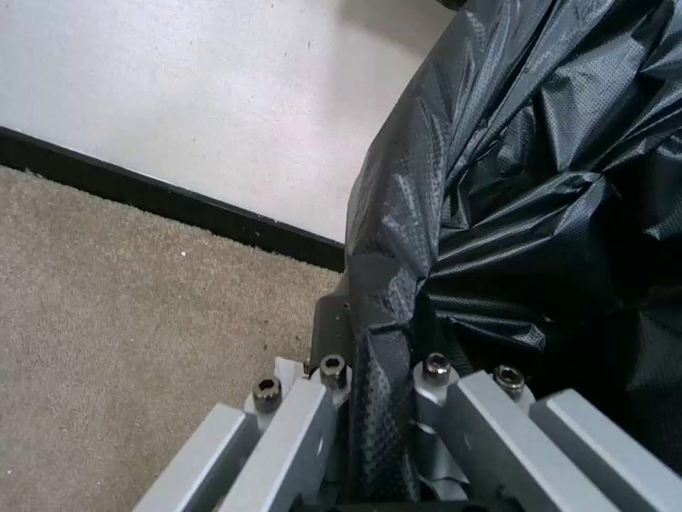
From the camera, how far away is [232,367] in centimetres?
48.6

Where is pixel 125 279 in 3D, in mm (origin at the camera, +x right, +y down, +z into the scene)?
(-305, 20, 485)

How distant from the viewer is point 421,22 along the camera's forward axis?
414mm

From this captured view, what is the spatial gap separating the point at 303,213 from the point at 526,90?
1.469 ft

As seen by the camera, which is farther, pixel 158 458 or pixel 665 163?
pixel 158 458

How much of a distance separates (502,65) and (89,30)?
0.48m

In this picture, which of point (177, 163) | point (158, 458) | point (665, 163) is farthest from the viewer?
point (177, 163)

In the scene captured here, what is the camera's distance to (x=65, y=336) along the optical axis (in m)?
0.42

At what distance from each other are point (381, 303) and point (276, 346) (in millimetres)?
445

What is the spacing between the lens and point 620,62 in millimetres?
153

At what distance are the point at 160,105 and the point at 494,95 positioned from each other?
0.45 metres

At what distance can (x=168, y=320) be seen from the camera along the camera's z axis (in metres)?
0.48

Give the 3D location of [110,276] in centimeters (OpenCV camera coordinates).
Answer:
(-32.2, 1.6, 47.9)

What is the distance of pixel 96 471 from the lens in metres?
0.37

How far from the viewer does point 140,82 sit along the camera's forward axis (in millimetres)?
446

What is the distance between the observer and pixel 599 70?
15.4 centimetres

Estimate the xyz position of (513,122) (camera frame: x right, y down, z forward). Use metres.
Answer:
(0.082, -0.049, 0.162)

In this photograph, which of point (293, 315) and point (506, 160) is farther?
point (293, 315)

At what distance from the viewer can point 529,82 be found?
5.97 inches

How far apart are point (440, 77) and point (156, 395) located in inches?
17.34

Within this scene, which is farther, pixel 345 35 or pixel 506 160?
pixel 345 35

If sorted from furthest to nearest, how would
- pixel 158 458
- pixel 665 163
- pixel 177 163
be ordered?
pixel 177 163, pixel 158 458, pixel 665 163

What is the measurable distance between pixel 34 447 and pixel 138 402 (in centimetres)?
9.9
